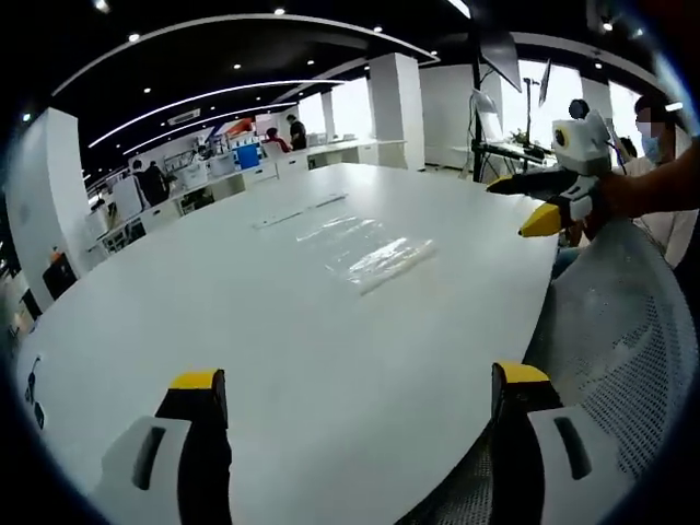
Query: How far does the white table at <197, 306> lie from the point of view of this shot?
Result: Roughly 0.30 meters
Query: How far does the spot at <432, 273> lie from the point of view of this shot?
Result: Roughly 0.32 meters
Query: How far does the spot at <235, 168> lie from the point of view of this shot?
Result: Roughly 2.16 meters
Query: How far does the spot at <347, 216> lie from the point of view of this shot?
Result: Roughly 0.55 meters
